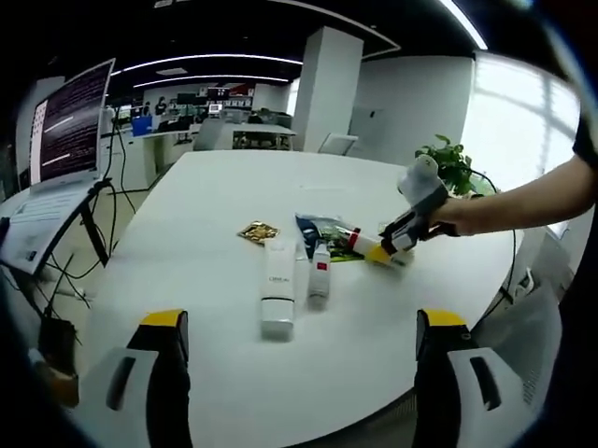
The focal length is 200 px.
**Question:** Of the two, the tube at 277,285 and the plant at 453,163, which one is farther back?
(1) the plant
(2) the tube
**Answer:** (1)

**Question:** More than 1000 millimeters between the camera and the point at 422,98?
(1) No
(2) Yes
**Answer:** (2)

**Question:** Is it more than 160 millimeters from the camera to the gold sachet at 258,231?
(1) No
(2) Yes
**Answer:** (2)

